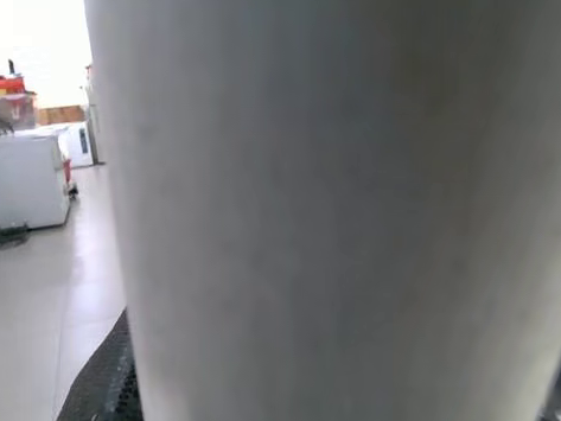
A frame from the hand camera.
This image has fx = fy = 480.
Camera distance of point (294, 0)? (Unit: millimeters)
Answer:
46 millimeters.
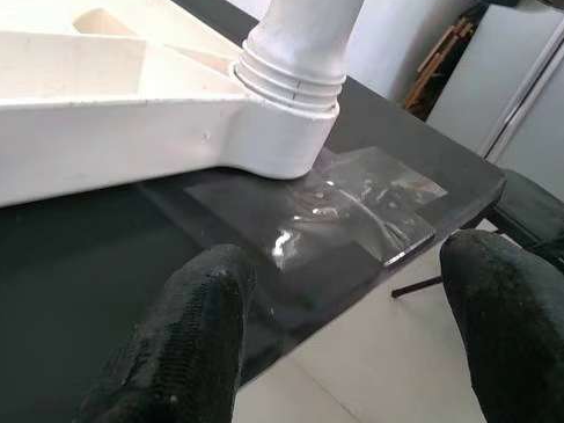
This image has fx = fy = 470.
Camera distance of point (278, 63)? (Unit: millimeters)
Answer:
214 millimeters.
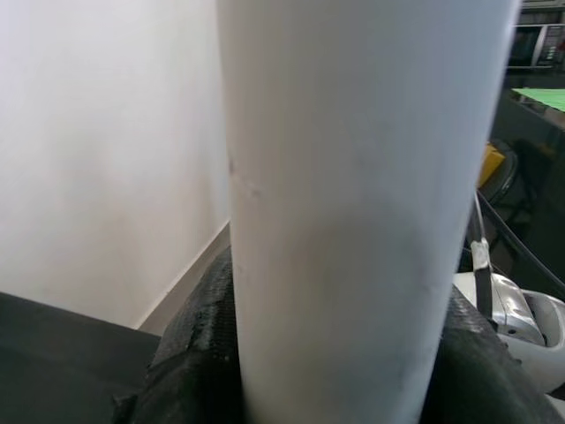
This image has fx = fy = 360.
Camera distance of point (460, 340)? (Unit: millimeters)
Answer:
62 millimeters.
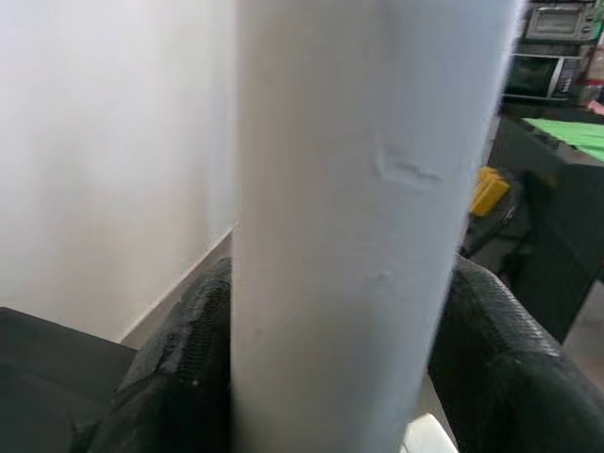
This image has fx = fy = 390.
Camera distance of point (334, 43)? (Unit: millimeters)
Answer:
58 millimeters.
